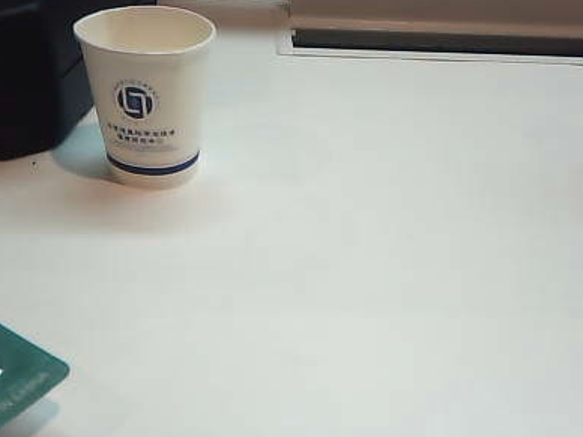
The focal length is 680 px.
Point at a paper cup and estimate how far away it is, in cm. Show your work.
Pixel: (161, 135)
Edges: (144, 6), (144, 186)
Span in pixels = 186 - 6 = 180 px
Real span ≈ 10.3 cm
Depth = focal length · real span / span in pixels = 680 · 10.3 / 180 = 38.9 cm
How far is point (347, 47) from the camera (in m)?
0.59
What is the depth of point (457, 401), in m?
0.28
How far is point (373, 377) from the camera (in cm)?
28.5
